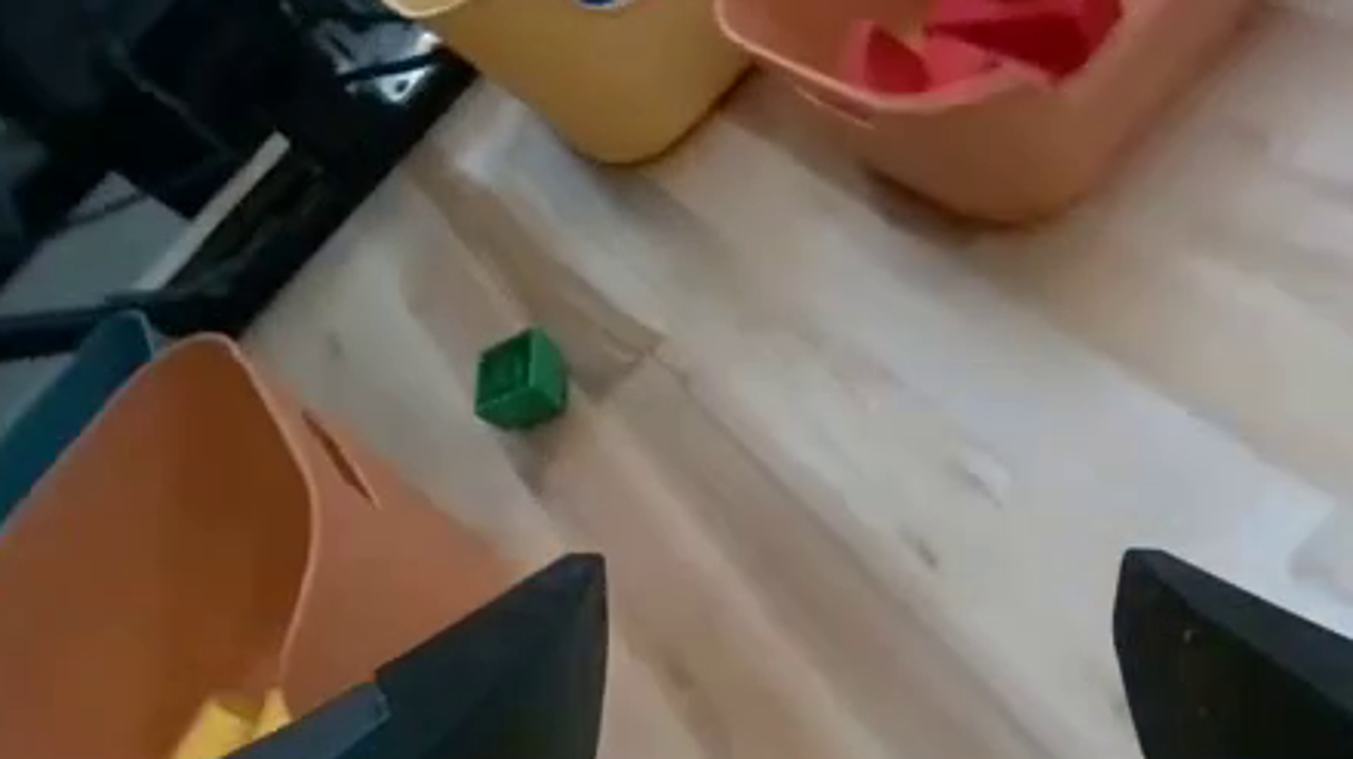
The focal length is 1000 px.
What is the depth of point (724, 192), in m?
0.434
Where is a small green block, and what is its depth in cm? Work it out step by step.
Position in the image: (521, 364)
Edge pixels: (522, 333), (522, 428)
Size in pixels = 428 - 333 = 95 px
True size ≈ 4.1 cm
Distance from the camera = focal length × true size / size in pixels = 1000 × 4.1 / 95 = 43.2 cm
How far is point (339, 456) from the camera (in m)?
0.333
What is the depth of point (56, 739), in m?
0.408
